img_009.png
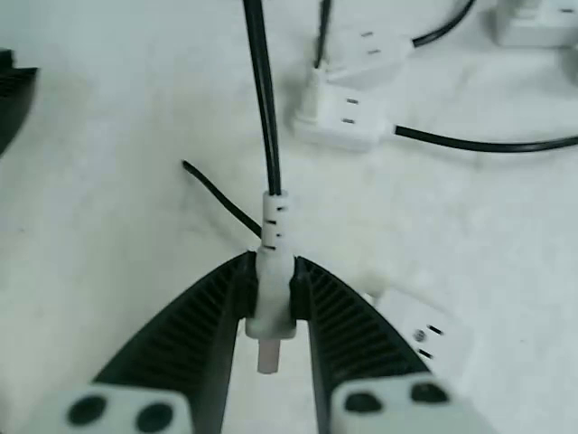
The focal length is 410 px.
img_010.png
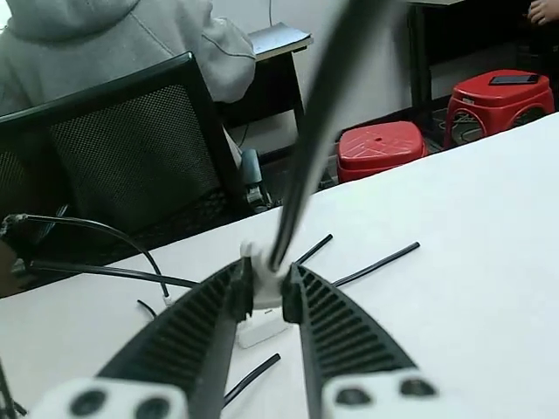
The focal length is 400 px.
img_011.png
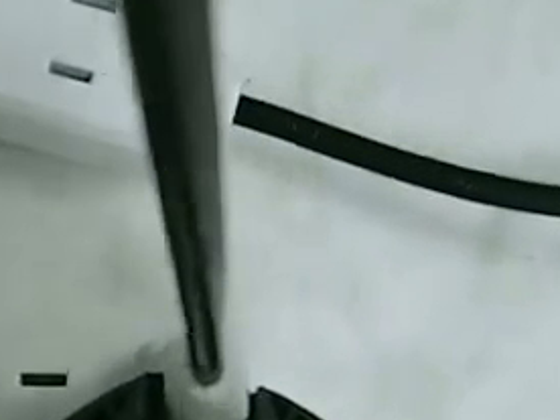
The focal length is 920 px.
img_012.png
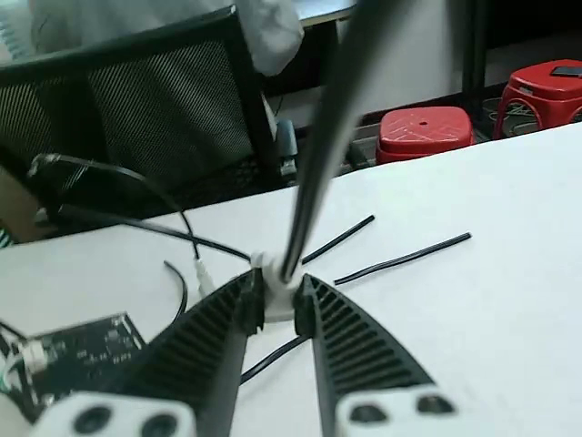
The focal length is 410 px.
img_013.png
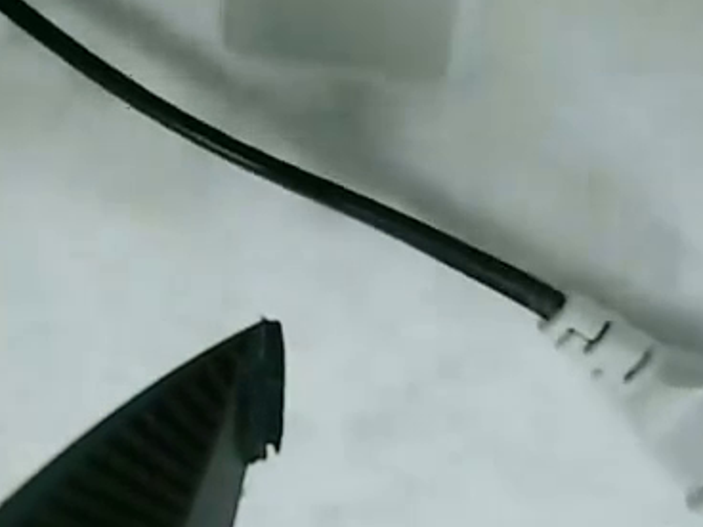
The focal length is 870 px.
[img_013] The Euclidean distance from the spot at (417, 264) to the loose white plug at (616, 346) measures 0.04 meters.
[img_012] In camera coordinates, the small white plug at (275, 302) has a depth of 0.13 meters.
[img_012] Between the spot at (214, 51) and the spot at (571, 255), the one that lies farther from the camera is the spot at (214, 51).
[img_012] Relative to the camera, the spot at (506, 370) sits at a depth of 0.25 meters.
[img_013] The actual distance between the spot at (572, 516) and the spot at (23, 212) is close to 0.11 meters.
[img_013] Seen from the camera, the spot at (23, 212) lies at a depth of 0.14 meters.
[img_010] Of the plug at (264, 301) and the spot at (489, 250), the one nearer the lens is the plug at (264, 301).
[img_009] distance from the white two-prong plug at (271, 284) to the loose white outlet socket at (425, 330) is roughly 0.12 meters
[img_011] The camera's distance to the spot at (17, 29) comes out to 0.15 meters.
